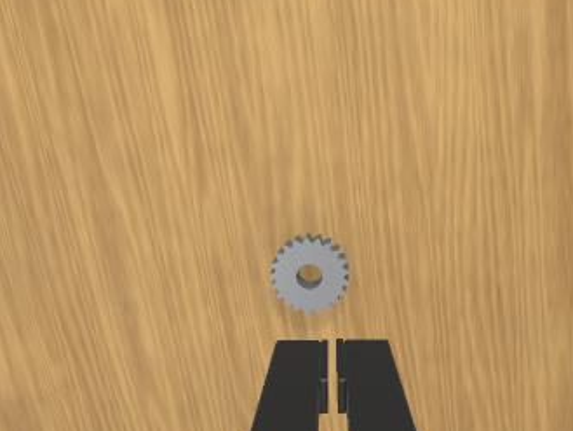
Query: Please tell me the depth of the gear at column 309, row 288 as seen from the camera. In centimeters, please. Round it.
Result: It's 21cm away.
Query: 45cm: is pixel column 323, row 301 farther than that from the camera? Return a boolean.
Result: False
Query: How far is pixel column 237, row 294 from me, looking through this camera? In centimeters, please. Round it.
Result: Pixel column 237, row 294 sits about 22cm away.
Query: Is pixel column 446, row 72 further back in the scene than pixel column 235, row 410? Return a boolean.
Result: False
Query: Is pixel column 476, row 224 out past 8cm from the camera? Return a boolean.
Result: True
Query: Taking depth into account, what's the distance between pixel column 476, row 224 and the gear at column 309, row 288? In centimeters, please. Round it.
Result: 9cm
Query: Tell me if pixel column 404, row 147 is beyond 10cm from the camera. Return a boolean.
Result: True
